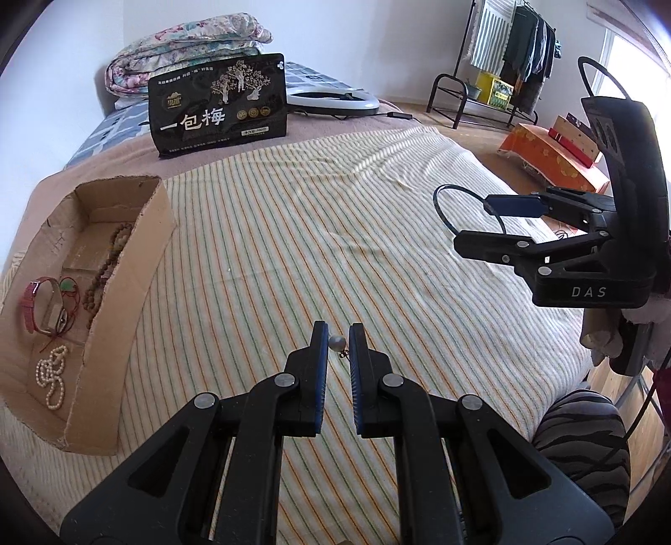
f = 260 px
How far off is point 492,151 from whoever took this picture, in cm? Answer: 143.3 centimetres from the camera.
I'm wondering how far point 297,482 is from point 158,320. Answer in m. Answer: Roughly 0.167 metres in a straight line.
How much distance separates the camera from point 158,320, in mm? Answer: 178 millimetres or so.
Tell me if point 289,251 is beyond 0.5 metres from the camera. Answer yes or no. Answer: no
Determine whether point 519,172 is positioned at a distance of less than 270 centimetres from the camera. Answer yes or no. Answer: yes
